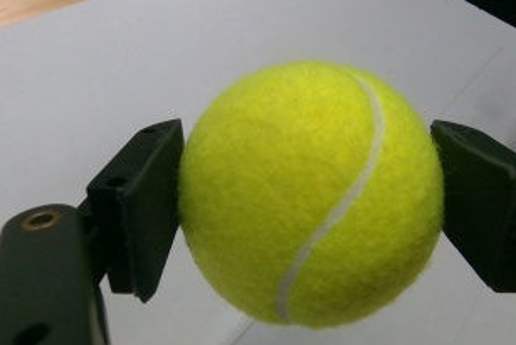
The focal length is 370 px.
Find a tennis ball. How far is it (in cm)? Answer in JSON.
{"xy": [310, 182], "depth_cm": 7.6}
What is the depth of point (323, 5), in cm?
39.5
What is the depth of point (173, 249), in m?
0.209
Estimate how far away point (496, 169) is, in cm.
8.2
